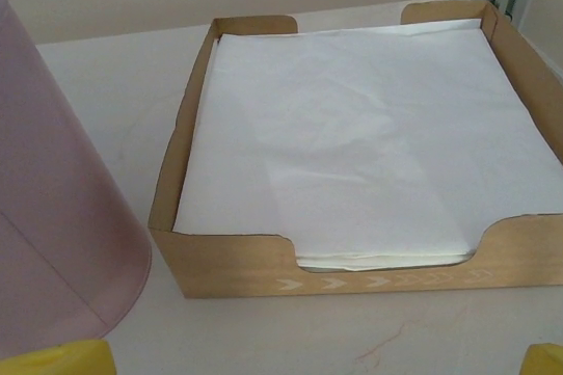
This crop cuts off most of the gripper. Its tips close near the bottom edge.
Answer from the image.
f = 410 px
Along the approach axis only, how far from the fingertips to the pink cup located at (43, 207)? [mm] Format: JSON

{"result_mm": 66}

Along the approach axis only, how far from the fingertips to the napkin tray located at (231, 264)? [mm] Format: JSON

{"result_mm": 86}

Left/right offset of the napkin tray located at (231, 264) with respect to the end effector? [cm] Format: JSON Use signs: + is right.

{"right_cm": -3.8}

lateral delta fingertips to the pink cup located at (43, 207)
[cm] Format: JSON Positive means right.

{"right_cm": -10.1}

